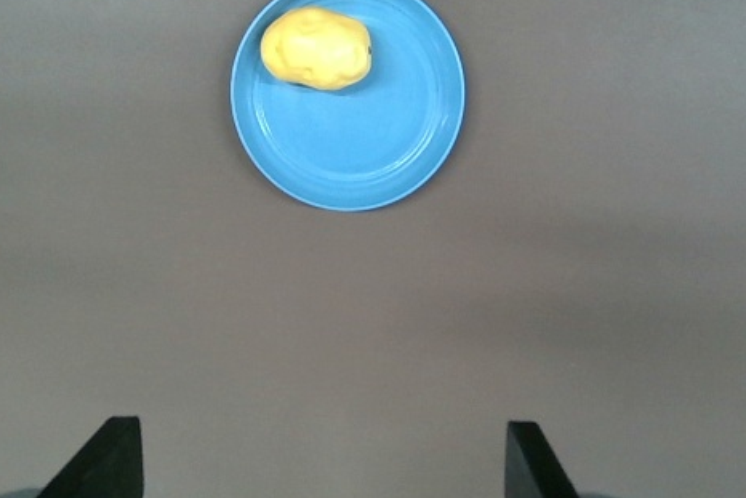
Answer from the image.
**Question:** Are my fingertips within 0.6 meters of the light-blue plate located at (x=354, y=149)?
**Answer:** yes

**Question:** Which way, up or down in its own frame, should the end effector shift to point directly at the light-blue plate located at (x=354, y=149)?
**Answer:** up

